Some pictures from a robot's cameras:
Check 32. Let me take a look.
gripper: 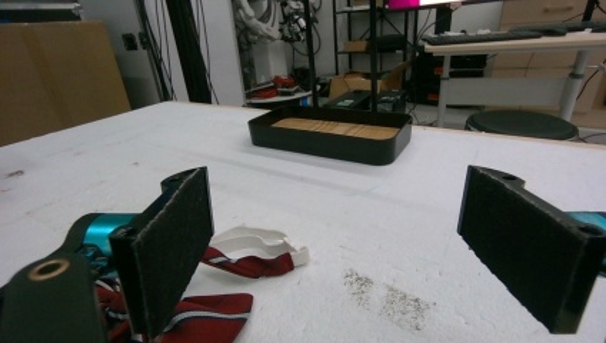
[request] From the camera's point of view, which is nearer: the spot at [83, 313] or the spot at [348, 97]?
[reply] the spot at [83, 313]
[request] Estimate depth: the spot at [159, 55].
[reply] 1302 millimetres
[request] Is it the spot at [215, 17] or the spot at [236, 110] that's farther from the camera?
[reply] the spot at [215, 17]
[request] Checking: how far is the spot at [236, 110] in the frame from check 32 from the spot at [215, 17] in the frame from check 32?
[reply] 1837 millimetres
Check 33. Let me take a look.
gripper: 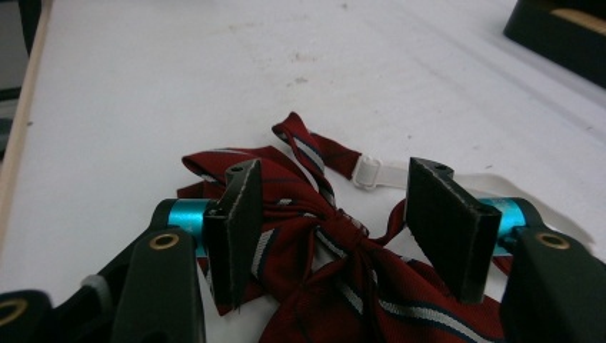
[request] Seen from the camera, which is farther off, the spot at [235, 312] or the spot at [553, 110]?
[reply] the spot at [553, 110]
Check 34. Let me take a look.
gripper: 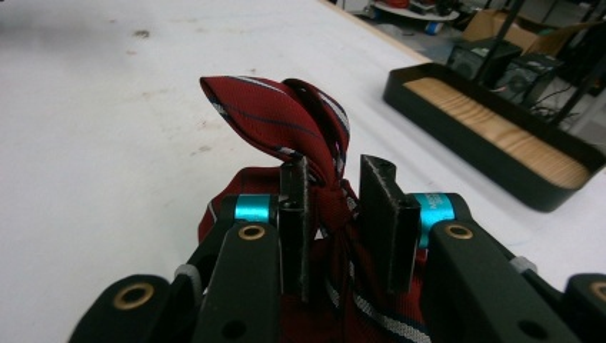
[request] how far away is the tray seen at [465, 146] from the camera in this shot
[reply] 284 millimetres
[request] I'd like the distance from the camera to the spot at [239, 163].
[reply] 243 millimetres
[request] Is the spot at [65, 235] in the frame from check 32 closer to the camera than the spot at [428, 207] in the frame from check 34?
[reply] no
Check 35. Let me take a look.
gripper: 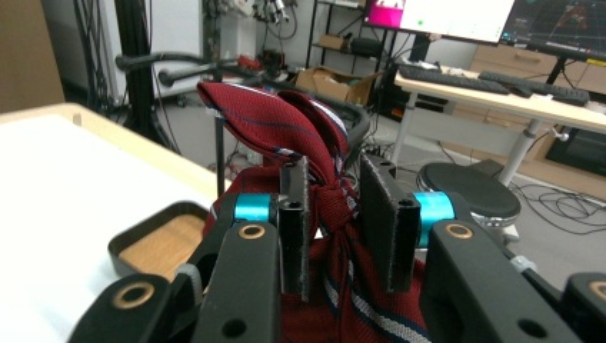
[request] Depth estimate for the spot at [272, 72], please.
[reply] 2950 millimetres
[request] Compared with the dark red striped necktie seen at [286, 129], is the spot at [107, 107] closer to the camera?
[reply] no
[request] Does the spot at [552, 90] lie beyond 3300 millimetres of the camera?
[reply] no
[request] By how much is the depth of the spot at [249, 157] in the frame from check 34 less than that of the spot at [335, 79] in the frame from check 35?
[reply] 2398 millimetres
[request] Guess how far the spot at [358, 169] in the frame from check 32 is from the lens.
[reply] 328 millimetres
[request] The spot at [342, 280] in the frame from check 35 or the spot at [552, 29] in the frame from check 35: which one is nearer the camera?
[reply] the spot at [342, 280] in the frame from check 35
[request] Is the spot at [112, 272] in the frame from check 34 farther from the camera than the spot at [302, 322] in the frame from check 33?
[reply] yes
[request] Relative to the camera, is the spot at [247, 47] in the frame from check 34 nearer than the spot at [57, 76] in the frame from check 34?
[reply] no
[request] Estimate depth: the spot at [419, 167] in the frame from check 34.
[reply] 271 millimetres
